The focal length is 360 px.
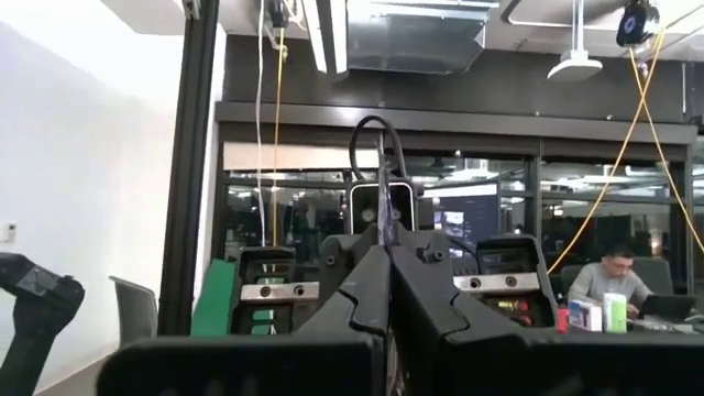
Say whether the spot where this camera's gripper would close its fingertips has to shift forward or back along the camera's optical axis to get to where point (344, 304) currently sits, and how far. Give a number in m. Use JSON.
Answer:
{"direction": "back", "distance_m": 0.041}

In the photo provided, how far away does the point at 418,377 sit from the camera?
0.241ft

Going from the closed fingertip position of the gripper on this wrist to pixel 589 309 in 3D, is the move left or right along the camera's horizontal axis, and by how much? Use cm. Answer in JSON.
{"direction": "right", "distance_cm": 146.3}

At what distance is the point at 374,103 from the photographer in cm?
405.5

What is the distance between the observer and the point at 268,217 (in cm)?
409.8

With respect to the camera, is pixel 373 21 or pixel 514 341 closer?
pixel 514 341

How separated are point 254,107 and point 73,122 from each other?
1.900 metres

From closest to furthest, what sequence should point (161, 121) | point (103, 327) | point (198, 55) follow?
1. point (198, 55)
2. point (103, 327)
3. point (161, 121)

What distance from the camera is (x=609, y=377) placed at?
3.6 centimetres

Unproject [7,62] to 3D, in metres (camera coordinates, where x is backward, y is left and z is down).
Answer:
(-2.085, 2.056, -0.801)

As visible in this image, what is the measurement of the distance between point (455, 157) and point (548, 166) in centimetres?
103.9

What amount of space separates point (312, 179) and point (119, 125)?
1.918m

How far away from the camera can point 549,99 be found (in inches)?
155.72

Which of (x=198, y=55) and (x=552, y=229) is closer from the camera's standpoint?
(x=198, y=55)

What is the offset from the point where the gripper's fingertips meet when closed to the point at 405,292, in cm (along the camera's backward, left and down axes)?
(3.0, 0.0, 0.2)

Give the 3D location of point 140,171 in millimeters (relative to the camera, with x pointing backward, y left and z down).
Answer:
(-3068, 1875, -237)

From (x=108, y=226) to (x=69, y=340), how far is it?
856mm

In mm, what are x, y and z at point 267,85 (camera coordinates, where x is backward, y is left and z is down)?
(-4154, 1038, -1320)

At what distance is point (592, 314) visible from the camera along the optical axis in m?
2.232

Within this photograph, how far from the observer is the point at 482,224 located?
1290 mm

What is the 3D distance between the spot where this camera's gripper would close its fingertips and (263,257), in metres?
0.146

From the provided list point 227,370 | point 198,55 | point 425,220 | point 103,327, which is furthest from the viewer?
point 103,327

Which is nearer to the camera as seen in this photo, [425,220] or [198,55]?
[425,220]

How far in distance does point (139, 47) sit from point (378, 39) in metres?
2.145

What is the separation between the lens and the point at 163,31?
318.2cm

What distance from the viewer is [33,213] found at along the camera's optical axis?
2.252 meters

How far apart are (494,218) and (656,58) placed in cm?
403.2
